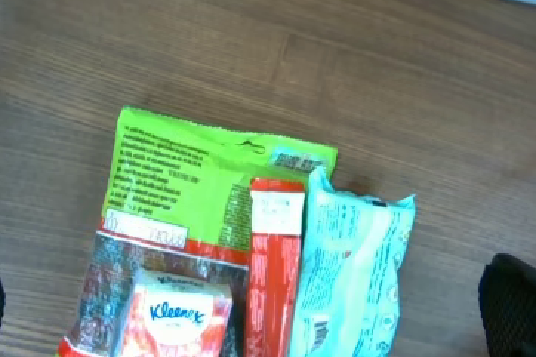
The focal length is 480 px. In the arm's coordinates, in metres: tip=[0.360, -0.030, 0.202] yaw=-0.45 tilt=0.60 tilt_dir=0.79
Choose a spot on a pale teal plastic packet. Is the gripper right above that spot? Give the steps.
Pale teal plastic packet: at (347, 319)
Spot straight below the gripper: (171, 204)
Error right in the image ≈ 0.107 m
Error up in the image ≈ -0.070 m
Image right, in the arm's axes = (cos(yaw), sin(yaw)) = (cos(-0.45), sin(-0.45)) = (0.900, -0.435)
Image up, in the arm's axes = (-sin(yaw), cos(yaw)) = (0.435, 0.900)
Move = error right × image right + error up × image up = 0.107 × (0.900, -0.435) + (-0.070) × (0.435, 0.900) = (0.066, -0.110) m
Goal = tip + move = (0.360, -0.030) + (0.066, -0.110) = (0.426, -0.140) m
Length of the move = √(0.066² + (-0.110)²) = 0.128 m
Lined up (within 0.02 m)? 0.128 ≥ 0.02, so no
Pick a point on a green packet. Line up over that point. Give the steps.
Green packet: at (185, 163)
Spot straight below the gripper: (171, 204)
Error right in the image ≈ 0.007 m
Error up in the image ≈ 0.024 m
Image right, in the arm's axes = (cos(yaw), sin(yaw)) = (cos(-0.45), sin(-0.45)) = (0.900, -0.435)
Image up, in the arm's axes = (-sin(yaw), cos(yaw)) = (0.435, 0.900)
Move = error right × image right + error up × image up = 0.007 × (0.900, -0.435) + 0.024 × (0.435, 0.900) = (0.017, 0.019) m
Goal = tip + move = (0.360, -0.030) + (0.017, 0.019) = (0.377, -0.011) m
Length of the move = √(0.017² + 0.019²) = 0.025 m
Lined up before the move (within 0.02 m)? 0.025 ≥ 0.02, so no
